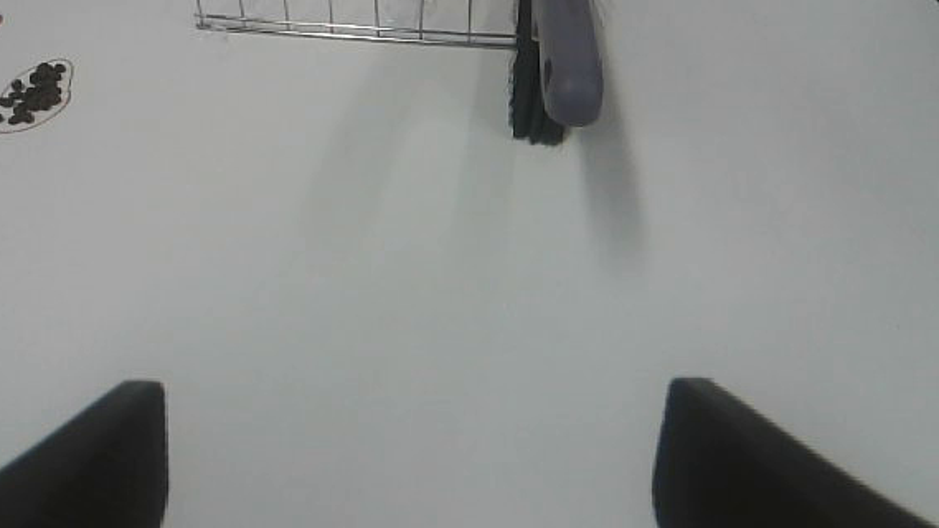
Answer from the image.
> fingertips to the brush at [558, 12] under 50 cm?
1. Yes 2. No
1. Yes
